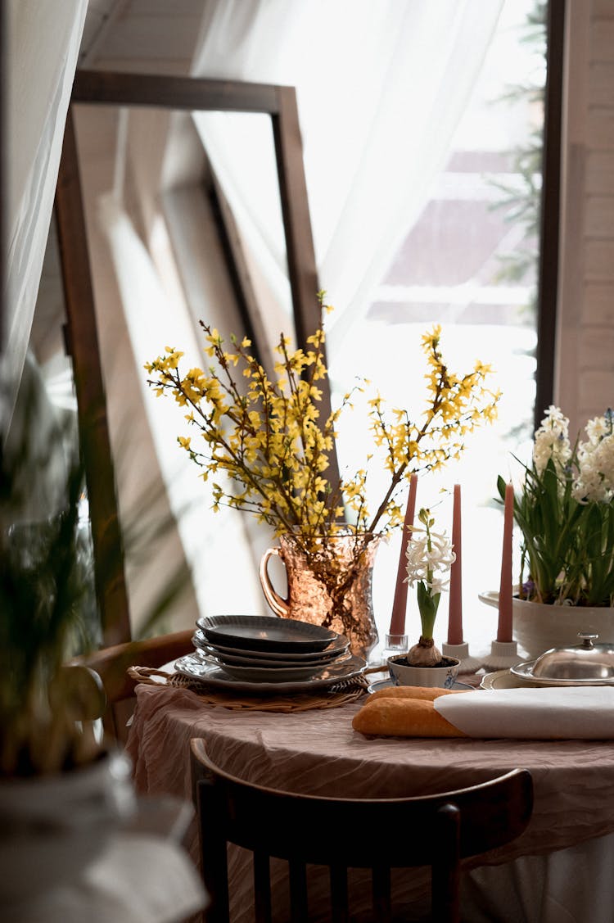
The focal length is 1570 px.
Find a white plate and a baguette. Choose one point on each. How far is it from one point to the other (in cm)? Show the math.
White plate: at (255, 689), depth ≈ 228.4 cm
Baguette: at (404, 719), depth ≈ 213.4 cm
Gap across the image ≈ 20.6 cm
Depth gap = 228.4 - 213.4 = 15.0 cm
Straight-line distance = √(gap across the image² + depth gap²) = √(20.6² + 15.0²) = 25.5 cm
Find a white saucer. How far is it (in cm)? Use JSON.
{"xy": [391, 685], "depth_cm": 234.4}
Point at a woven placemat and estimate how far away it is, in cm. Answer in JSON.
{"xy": [257, 702], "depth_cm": 228.3}
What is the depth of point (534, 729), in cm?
210.3
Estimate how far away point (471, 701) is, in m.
2.128
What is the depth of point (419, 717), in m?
2.133
